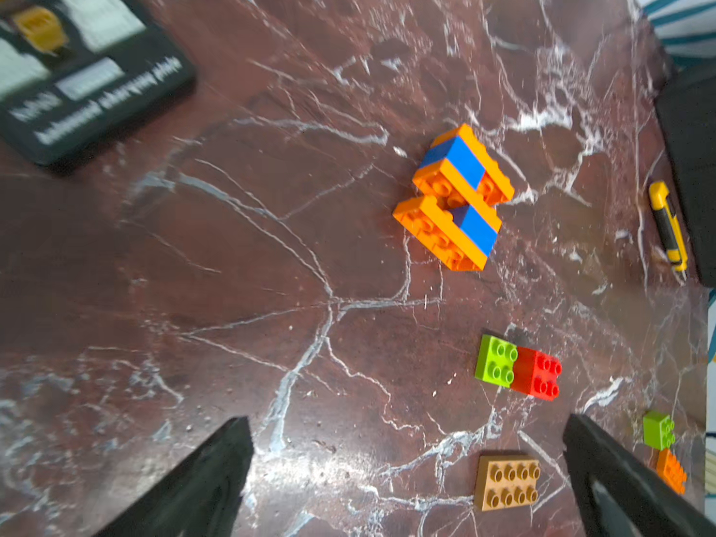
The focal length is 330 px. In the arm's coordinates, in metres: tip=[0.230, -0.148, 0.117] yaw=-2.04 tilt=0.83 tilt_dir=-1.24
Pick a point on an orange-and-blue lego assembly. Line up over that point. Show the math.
Orange-and-blue lego assembly: at (456, 197)
Where the gripper would land: (292, 360)
Error right in the picture ≈ 0.101 m
Error up in the picture ≈ 0.091 m
Picture right, in the arm's axes = (cos(yaw), sin(yaw)) = (cos(-2.04), sin(-2.04)) = (-0.452, -0.892)
Picture up, in the arm's axes = (-sin(yaw), cos(yaw)) = (0.892, -0.452)
Move = error right × picture right + error up × picture up = 0.101 × (-0.452, -0.892) + 0.091 × (0.892, -0.452) = (0.036, -0.131) m
New position = tip + move = (0.230, -0.148) + (0.036, -0.131) = (0.266, -0.279) m
Distance to move = √(0.036² + (-0.131)²) = 0.136 m
Already lined up (within 0.02 m)? 0.136 ≥ 0.02, so no
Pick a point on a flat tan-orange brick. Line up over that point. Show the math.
Flat tan-orange brick: at (508, 482)
Where the gripper would land: (292, 360)
Error right in the picture ≈ 0.165 m
Error up in the picture ≈ -0.109 m
Picture right, in the arm's axes = (cos(yaw), sin(yaw)) = (cos(-2.04), sin(-2.04)) = (-0.452, -0.892)
Picture up, in the arm's axes = (-sin(yaw), cos(yaw)) = (0.892, -0.452)
Move = error right × picture right + error up × picture up = 0.165 × (-0.452, -0.892) + (-0.109) × (0.892, -0.452) = (-0.172, -0.098) m
New position = tip + move = (0.230, -0.148) + (-0.172, -0.098) = (0.058, -0.246) m
Distance to move = √((-0.172)² + (-0.098)²) = 0.198 m
Already lined up (within 0.02 m)? 0.198 ≥ 0.02, so no
